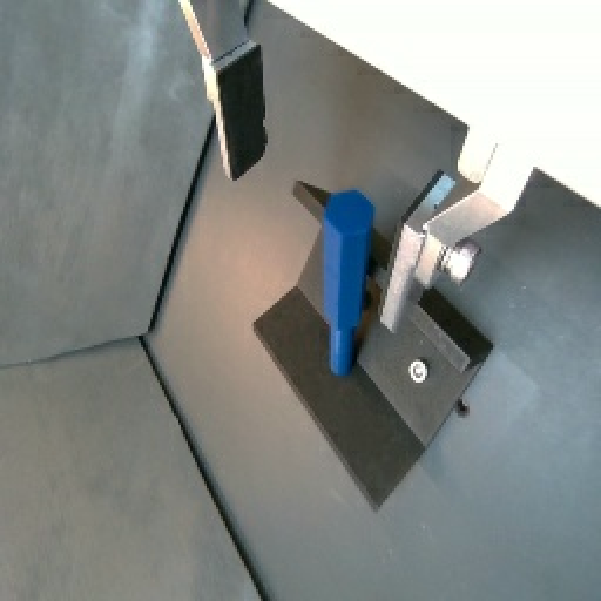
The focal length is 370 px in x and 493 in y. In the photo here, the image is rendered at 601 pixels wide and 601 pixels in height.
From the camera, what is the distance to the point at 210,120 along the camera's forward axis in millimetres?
331

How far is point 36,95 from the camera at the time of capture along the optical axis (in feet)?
1.069

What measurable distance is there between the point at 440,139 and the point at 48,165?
0.348 meters

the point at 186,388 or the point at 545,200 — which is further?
the point at 186,388

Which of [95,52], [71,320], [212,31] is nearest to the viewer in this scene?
[212,31]

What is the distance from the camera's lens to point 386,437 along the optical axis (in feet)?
0.707

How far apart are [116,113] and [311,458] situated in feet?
0.928

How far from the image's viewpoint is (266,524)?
30.3 centimetres

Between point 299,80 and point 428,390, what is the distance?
191 mm

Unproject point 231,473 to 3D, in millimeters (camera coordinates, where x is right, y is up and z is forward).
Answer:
(-57, -117, 330)

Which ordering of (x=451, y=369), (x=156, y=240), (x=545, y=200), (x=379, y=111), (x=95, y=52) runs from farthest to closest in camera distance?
(x=156, y=240) > (x=95, y=52) > (x=379, y=111) > (x=451, y=369) > (x=545, y=200)

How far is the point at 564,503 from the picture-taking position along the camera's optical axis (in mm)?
176

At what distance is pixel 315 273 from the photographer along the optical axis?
10.21 inches

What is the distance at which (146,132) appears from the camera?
33.4cm

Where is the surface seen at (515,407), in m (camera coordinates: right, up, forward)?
(0.115, -0.042, 0.189)

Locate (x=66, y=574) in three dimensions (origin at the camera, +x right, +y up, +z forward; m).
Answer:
(-0.199, -0.181, 0.319)

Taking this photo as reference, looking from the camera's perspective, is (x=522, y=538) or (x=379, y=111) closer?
(x=522, y=538)

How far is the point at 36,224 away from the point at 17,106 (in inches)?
3.28

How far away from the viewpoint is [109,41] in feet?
1.017

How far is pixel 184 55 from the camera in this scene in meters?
0.313

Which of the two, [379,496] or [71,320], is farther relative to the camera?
[71,320]

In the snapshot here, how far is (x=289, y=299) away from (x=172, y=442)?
187 millimetres

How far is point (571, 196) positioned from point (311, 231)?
15.5cm
